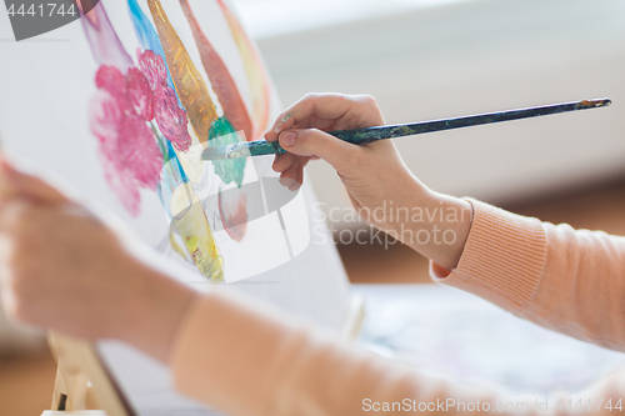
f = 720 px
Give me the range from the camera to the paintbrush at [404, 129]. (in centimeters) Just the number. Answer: 46.3
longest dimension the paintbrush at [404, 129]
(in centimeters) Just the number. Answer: 27.0
